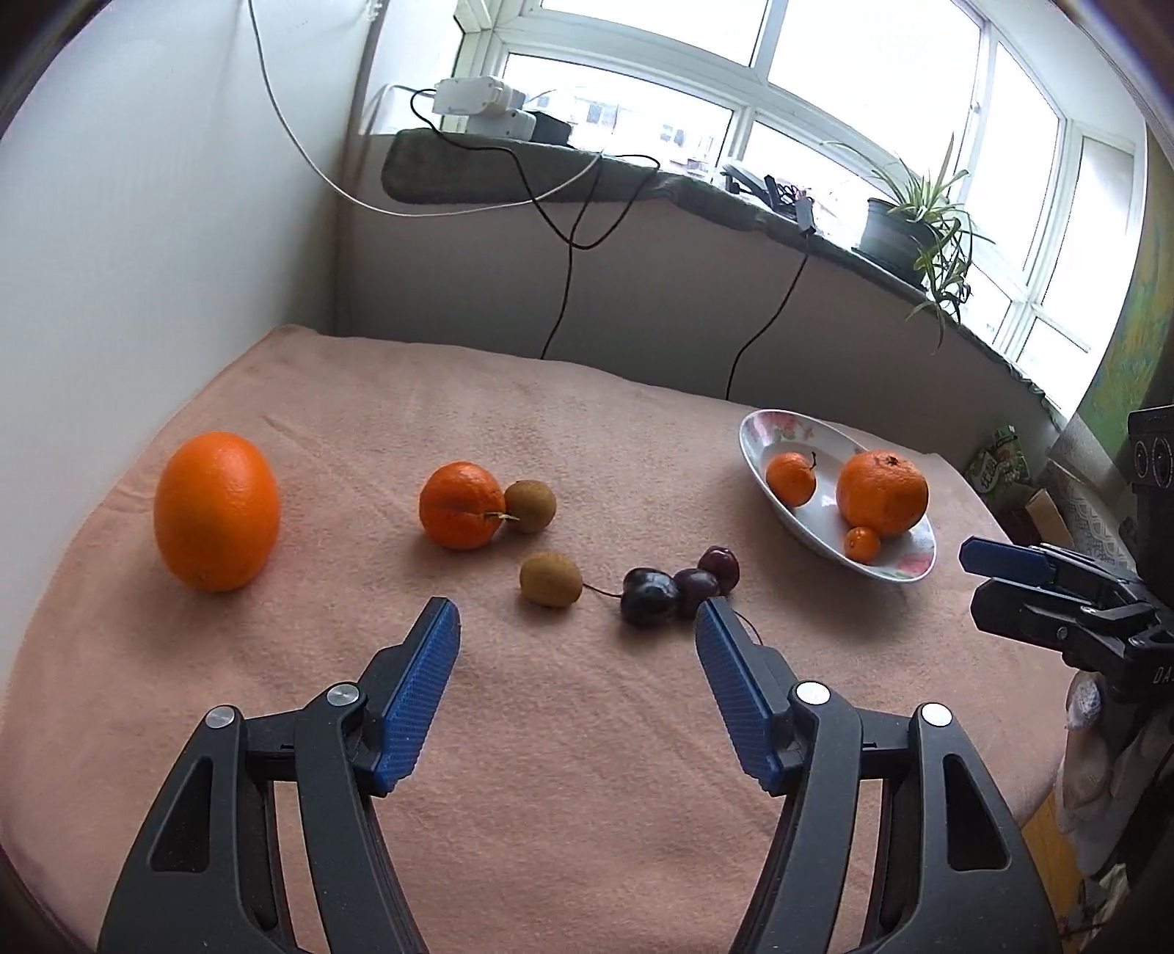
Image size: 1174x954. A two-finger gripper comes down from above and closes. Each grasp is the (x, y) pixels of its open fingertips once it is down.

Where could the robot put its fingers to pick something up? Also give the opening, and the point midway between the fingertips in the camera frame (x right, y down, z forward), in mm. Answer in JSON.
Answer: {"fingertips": [[406, 528], [563, 501]], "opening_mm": 81, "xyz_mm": [-43, 12, 216]}

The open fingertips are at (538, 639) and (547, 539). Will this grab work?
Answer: Yes

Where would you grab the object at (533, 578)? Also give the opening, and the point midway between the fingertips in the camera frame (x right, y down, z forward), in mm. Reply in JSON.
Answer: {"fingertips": [[534, 549], [560, 625]], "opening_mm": 43, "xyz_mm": [-14, 42, 196]}

